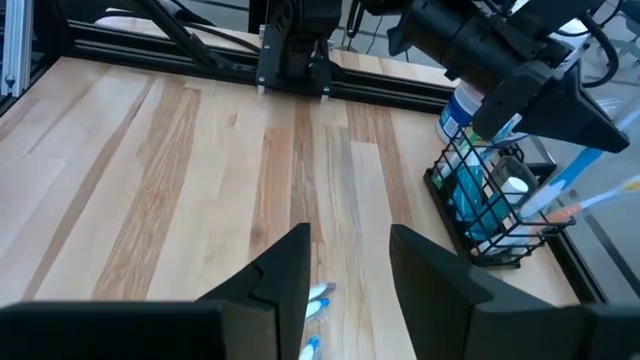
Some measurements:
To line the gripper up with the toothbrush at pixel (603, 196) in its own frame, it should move 27.1cm right and 7.1cm down.
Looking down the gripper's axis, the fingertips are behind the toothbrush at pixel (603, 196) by 19.8cm.
